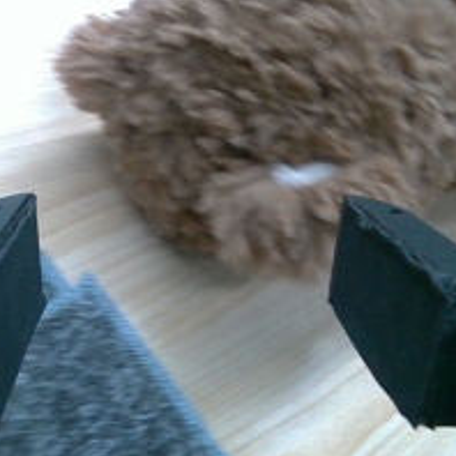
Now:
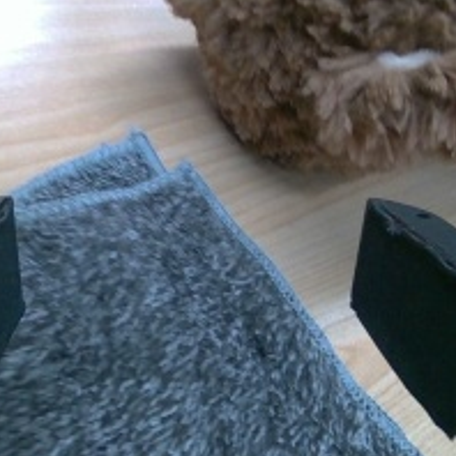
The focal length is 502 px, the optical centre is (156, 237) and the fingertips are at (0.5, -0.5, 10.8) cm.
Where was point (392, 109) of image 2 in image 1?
[285, 236]
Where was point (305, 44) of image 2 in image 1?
[200, 155]
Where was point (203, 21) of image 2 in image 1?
[107, 118]
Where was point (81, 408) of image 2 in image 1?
out of view
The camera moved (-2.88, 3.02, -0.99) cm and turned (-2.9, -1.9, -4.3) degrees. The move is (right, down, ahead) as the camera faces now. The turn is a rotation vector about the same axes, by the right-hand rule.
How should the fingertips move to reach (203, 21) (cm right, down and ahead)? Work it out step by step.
In image 1: (107, 118)
Lens distortion: small
Without the rotation = (107, 118) rotated by (2.9, 1.9, 4.3) degrees = (133, 88)
Parallax in x = 133 - 203 = -70 px
Pixels from centre = 133 - 156 = -23 px
Depth = (focal length * move right - pixels from centre * move ahead) / parallax = (502 * (-2.88) - (-23) * (-0.99)) / (-70) = (-1445.76 - 22.77) / (-70) = -1468.53 / (-70) = 21.0 cm
Right of the camera = (x - centre x) * depth / focal length = (203 - 156) * 21.0 / 502 = 2.0 cm
Down from the camera = (y - centre y) * depth / focal length = (21 - 237) * 21.0 / 502 = -9.0 cm
From the fingertips = (right, down, depth) - fingertips = (2.0, -9.0, 21.0) - (0.5, -0.5, 10.8) = (1.5, -8.5, 10.2) cm
Between the fingers? no
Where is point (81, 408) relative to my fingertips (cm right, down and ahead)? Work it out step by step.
In image 1: out of view, so can't triangulate
Estimated depth ~ 12.8 cm
Right of the camera = (x - centre x) * depth / focal length = (81 - 156) * 12.8 / 502 = -1.9 cm
Down from the camera = (y - centre y) * depth / focal length = (408 - 237) * 12.8 / 502 = 4.4 cm
From the fingertips = (right, down, depth) - fingertips = (-1.9, 4.4, 12.8) - (0.5, -0.5, 10.8) = (-2.4, 4.9, 2.0) cm
Between the fingers? no
